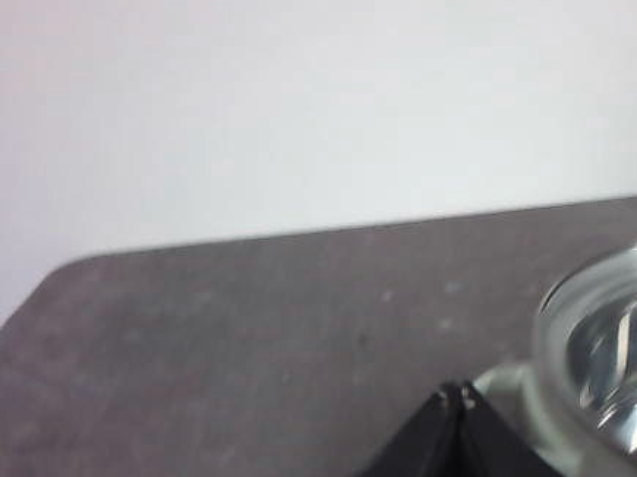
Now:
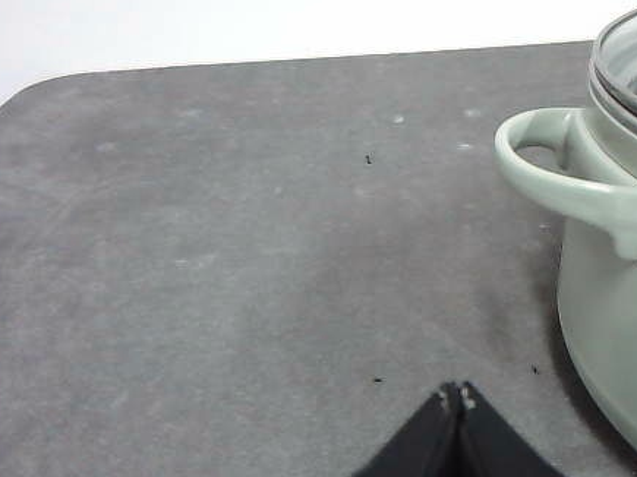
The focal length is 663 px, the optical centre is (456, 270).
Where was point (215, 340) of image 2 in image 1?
out of view
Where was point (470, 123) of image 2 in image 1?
[450, 298]
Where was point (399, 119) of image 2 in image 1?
[387, 296]
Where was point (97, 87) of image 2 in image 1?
[119, 268]
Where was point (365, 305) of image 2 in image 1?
out of view
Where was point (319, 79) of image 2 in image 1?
[317, 254]
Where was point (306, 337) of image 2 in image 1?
out of view
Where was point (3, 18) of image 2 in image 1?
[36, 211]
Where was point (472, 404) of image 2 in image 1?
on the gripper
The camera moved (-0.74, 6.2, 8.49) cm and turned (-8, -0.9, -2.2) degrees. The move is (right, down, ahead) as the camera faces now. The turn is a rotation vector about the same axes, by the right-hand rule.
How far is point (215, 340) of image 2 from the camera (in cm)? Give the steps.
In image 1: out of view, so can't triangulate
Depth: about 33.3 cm
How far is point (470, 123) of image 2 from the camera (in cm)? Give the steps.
In image 1: (450, 298)
Lens distortion: small
Without the rotation = (450, 298) rotated by (8, 0.9, 2.2) degrees = (461, 205)
Shift in y = 205 - 123 = 82 px
Pixels from centre = 205 - 270 = -65 px
Depth = (focal length * move down - pixels from centre * move ahead) / shift = (663 * 6.2 - (-65) * 8.49) / 82 = (4110.6 - (-551.85)) / 82 = 4662.45 / 82 = 56.9 cm
